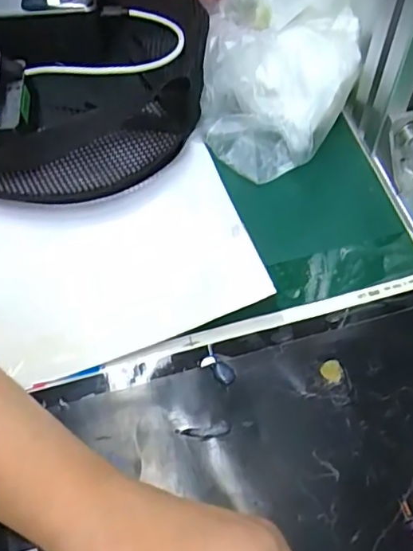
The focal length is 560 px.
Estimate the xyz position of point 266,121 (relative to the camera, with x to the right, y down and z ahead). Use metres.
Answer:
(0.042, -0.107, 0.381)

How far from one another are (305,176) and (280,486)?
0.659ft

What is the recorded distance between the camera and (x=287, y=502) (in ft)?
0.943

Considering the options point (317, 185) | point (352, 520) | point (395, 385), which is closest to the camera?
point (352, 520)

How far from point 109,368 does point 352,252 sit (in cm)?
17.1

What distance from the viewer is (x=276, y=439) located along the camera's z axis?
305mm

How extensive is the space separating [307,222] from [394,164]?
73 millimetres

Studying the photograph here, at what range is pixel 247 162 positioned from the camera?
0.387m

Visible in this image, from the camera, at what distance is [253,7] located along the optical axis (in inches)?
16.29

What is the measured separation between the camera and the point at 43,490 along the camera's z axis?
0.755 feet

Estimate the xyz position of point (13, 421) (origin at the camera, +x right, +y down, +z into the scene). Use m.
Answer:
(-0.084, 0.064, 0.249)

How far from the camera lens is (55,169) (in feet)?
1.306

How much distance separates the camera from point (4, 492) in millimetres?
229

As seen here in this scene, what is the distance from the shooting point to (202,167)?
404mm

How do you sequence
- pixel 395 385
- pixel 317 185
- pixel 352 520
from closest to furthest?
pixel 352 520
pixel 395 385
pixel 317 185

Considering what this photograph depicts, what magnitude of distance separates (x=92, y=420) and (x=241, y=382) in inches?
3.33

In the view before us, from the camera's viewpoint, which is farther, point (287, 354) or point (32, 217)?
point (32, 217)

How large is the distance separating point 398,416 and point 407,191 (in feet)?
0.506

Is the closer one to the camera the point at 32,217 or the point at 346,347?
the point at 346,347

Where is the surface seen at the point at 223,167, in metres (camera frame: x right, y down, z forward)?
(0.012, -0.077, 0.394)

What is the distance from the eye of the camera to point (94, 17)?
417 millimetres

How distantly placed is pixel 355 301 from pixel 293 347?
5.0cm

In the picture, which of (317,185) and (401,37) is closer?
(401,37)
